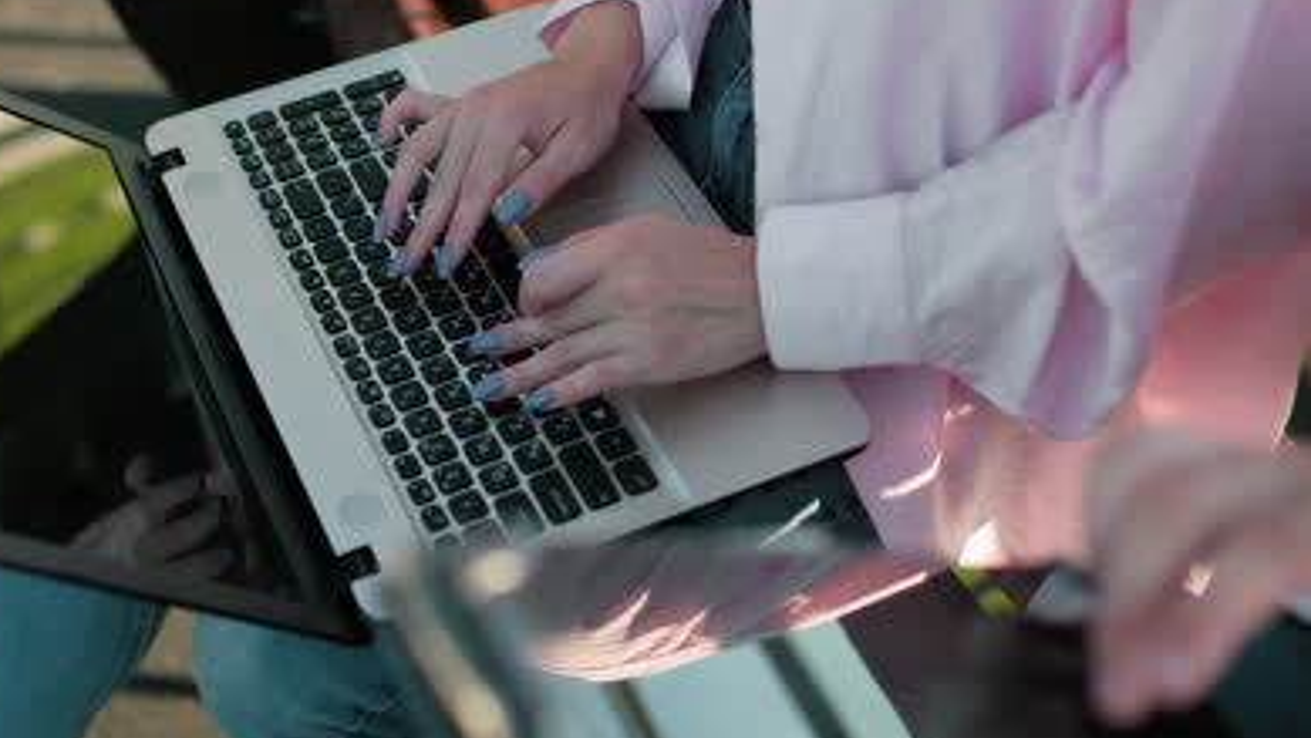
(1) need distance the surface at column 658, row 52 to the silver laptop at pixel column 352, row 355
a. 0.25 m
b. 0.60 m
c. 0.39 m
d. 0.16 m
Solution: a.
(2) What's the range from the camera to the laptop keyboard at pixel column 422, row 335?
a. 2.47 m
b. 1.22 m
Solution: b.
(3) In this picture, how far from the camera is the silver laptop at pixel column 352, row 355?
a. 0.70 m
b. 1.21 m
Solution: b.
(4) Guess how far the surface at column 685, row 304 is from the lens.
a. 0.69 m
b. 1.16 m
Solution: b.
(5) So how far away from us is the surface at column 891, row 62 in this picture?
a. 1.83 m
b. 1.15 m
c. 2.92 m
Solution: b.
